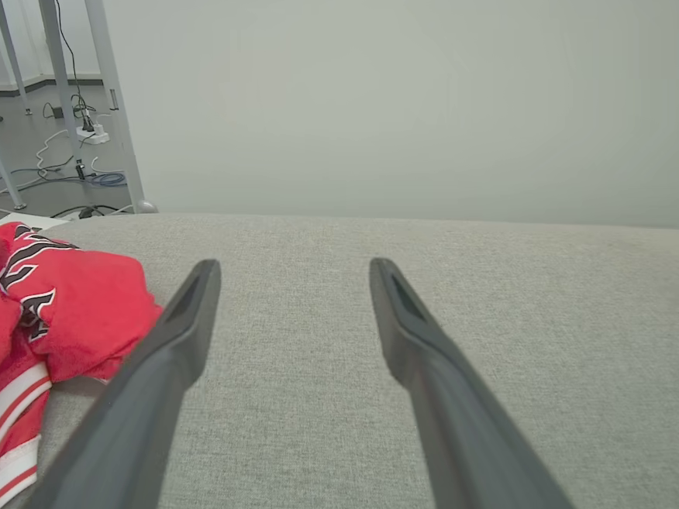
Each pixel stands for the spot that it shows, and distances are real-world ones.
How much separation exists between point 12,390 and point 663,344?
466 millimetres

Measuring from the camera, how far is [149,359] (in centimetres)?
6.9

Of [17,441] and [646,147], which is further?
[646,147]

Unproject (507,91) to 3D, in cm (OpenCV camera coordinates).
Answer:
(25.7, -25.4, 62.0)

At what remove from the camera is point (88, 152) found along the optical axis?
1552 millimetres

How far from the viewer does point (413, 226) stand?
0.47 metres

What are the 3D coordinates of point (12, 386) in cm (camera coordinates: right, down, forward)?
(-19.6, 8.1, 19.9)

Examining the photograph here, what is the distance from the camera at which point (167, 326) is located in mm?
78

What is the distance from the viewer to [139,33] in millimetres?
535

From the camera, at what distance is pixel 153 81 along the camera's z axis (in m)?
0.58

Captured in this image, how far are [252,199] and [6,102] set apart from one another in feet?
8.32

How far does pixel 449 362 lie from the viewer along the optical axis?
0.08m

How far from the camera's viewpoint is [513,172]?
2.299ft

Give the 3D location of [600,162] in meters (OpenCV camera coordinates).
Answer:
(0.435, -0.156, 0.695)

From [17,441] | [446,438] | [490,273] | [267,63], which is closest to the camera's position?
[446,438]

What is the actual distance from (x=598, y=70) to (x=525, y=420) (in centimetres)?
58.3

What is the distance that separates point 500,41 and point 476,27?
0.04 m

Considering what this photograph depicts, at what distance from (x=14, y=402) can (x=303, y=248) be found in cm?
27.3

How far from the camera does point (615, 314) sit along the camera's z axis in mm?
352

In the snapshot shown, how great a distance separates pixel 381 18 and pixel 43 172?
148.7 centimetres

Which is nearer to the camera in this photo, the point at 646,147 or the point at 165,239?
the point at 165,239

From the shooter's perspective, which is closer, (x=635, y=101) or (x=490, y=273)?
(x=490, y=273)

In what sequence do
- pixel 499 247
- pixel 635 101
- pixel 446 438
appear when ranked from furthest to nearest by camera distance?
pixel 635 101 → pixel 499 247 → pixel 446 438
